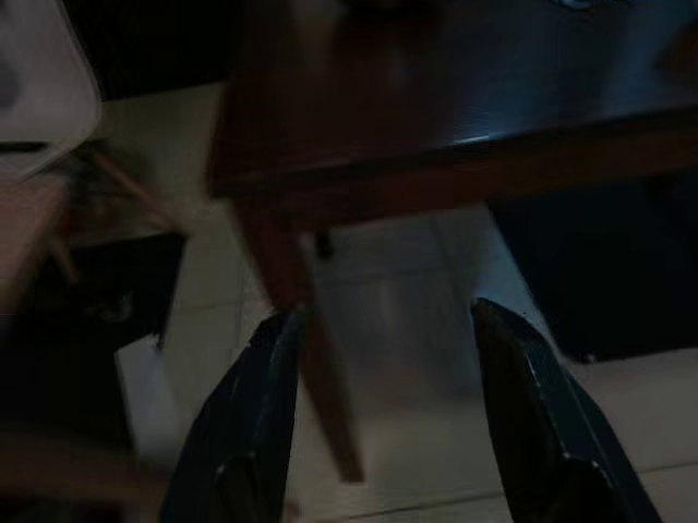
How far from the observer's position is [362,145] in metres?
0.36

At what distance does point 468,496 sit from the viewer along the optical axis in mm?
769

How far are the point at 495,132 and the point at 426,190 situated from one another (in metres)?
0.07

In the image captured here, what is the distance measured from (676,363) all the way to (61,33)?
149.5 centimetres

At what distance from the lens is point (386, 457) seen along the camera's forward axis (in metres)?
0.83

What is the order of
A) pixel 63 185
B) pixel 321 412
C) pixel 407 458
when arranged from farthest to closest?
1. pixel 407 458
2. pixel 321 412
3. pixel 63 185

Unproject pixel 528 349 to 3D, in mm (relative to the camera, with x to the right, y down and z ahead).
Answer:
(33, 17, 83)

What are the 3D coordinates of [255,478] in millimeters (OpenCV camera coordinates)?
(-15, 34, 69)

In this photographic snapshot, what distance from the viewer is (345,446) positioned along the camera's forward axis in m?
0.70

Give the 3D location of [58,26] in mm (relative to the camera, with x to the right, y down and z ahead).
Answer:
(-665, -526, 996)

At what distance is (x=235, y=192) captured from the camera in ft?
1.18

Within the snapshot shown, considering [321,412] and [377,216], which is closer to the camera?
[377,216]

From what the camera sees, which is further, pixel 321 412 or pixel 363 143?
pixel 321 412

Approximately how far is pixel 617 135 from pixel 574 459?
35.0cm

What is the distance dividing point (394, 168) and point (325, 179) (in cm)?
5.5

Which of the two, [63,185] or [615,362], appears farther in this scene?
[615,362]

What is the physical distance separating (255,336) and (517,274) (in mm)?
1063

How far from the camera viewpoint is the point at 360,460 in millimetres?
826

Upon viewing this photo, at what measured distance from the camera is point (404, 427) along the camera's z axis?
0.86 m

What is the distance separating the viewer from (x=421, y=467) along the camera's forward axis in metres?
0.81

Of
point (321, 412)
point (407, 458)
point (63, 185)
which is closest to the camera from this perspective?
point (63, 185)

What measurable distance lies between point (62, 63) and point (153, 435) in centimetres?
87.6

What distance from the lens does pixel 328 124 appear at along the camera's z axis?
1.252ft
